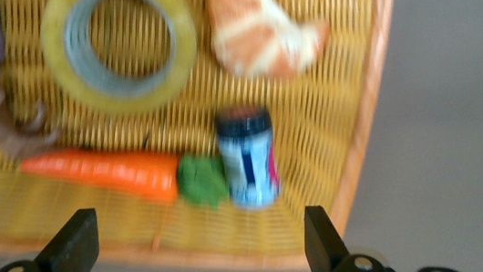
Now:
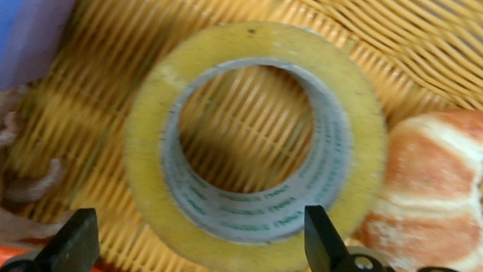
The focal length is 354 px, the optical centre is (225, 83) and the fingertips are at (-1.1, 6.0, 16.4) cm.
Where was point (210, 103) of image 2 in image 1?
[106, 30]
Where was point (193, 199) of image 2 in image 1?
[110, 84]
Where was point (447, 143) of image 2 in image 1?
out of view
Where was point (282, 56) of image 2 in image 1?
out of view
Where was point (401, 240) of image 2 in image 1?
[230, 55]
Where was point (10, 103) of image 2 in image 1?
out of view
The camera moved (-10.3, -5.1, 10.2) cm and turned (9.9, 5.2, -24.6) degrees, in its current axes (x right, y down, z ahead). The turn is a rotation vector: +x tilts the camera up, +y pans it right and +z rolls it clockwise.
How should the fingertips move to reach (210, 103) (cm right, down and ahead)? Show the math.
In image 1: (106, 30)
Lens distortion: small
Corrected for the turn = (106, 30) rotated by (-9.9, -5.2, 24.6) degrees = (94, 37)
Parallax in x = 94 − 210 = -116 px
Pixels from centre = 94 − 225 = -131 px
Depth = (focal length × move right − pixels from centre × move ahead) / parallax = (354 × (-10.3) − (-131) × 10.2) / (-116) = (-3646.2 − (-1336.2)) / (-116) = -2310 / (-116) = 19.9 cm
Right of the camera = (x − centre x) × depth / focal length = (210 − 225) × 19.9 / 354 = -0.8 cm
Down from the camera = (y − centre y) × depth / focal length = (103 − 83) × 19.9 / 354 = 1.1 cm
From the fingertips = (right, down, depth) − fingertips = (-0.8, 1.1, 19.9) − (-1.1, 6.0, 16.4) = (0.3, -4.9, 3.5) cm
Between the fingers? no
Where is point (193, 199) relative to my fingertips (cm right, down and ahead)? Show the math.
In image 1: (110, 84)
Lens distortion: small
Corrected for the turn = (110, 84) rotated by (-9.9, -5.2, 24.6) degrees = (71, 88)
Parallax in x = 71 − 193 = -122 px
Pixels from centre = 71 − 225 = -154 px
Depth = (focal length × move right − pixels from centre × move ahead) / parallax = (354 × (-10.3) − (-154) × 10.2) / (-122) = (-3646.2 − (-1570.8)) / (-122) = -2075.4 / (-122) = 17.0 cm
Right of the camera = (x − centre x) × depth / focal length = (193 − 225) × 17.0 / 354 = -1.5 cm
Down from the camera = (y − centre y) × depth / focal length = (199 − 83) × 17.0 / 354 = 5.6 cm
From the fingertips = (right, down, depth) − fingertips = (-1.5, 5.6, 17.0) − (-1.1, 6.0, 16.4) = (-0.4, -0.4, 0.6) cm
Between the fingers? maybe
